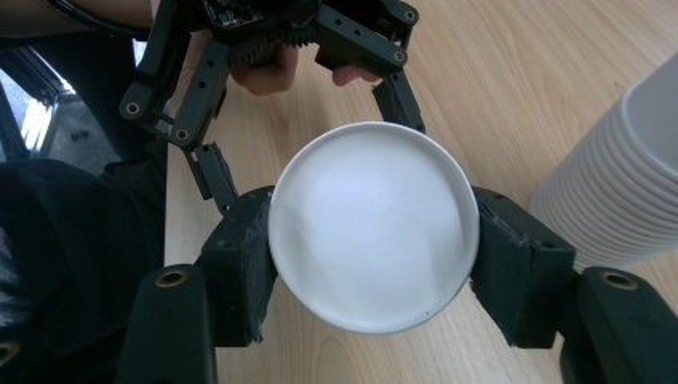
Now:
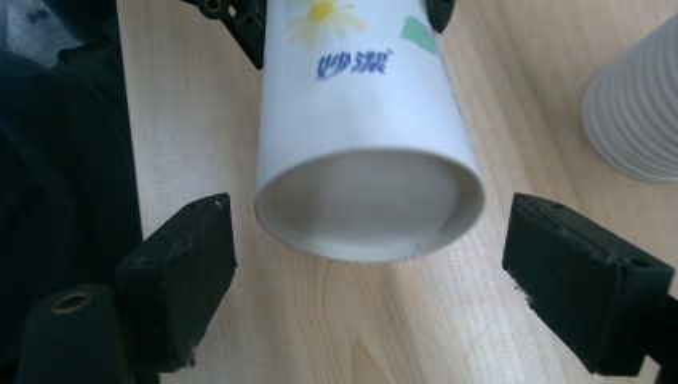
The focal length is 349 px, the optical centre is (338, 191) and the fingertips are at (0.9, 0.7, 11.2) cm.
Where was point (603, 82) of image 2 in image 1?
[540, 194]
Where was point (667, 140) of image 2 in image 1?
[586, 235]
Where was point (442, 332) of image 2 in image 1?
out of view
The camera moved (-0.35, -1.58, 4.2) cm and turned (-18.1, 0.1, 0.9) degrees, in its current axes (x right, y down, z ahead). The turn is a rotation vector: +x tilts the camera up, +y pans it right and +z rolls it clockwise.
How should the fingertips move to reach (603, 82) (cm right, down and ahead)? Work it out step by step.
In image 1: (540, 194)
Lens distortion: small
With the camera's turn undone = (540, 194) rotated by (18.1, -0.1, -0.9) degrees = (549, 77)
Shift in x = 549 − 603 = -54 px
Pixels from centre = 549 − 338 = 211 px
Depth = (focal length × move right − pixels from centre × move ahead) ÷ shift = (349 × (-0.35) − 211 × 4.2) ÷ (-54) = (-122.15 − 886.2) ÷ (-54) = -1008.35 ÷ (-54) = 18.7 cm
Right of the camera ≈ 14.4 cm
Down from the camera ≈ -5.9 cm
From the fingertips = (right, down, depth) − fingertips = (14.4, -5.9, 18.7) − (0.9, 0.7, 11.2) = (13.5, -6.6, 7.5) cm
Between the fingers? no
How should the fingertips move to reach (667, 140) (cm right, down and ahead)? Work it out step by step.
In image 1: (586, 235)
Lens distortion: small
With the camera's turn undone = (586, 235) rotated by (18.1, -0.1, -0.9) degrees = (588, 120)
Shift in x = 588 − 667 = -79 px
Pixels from centre = 588 − 338 = 250 px
Depth = (focal length × move right − pixels from centre × move ahead) ÷ shift = (349 × (-0.35) − 250 × 4.2) ÷ (-79) = (-122.15 − 1050) ÷ (-79) = -1172.15 ÷ (-79) = 14.8 cm
Right of the camera ≈ 14.1 cm
Down from the camera ≈ -2.2 cm
From the fingertips = (right, down, depth) − fingertips = (14.1, -2.2, 14.8) − (0.9, 0.7, 11.2) = (13.2, -2.9, 3.6) cm
Between the fingers? no
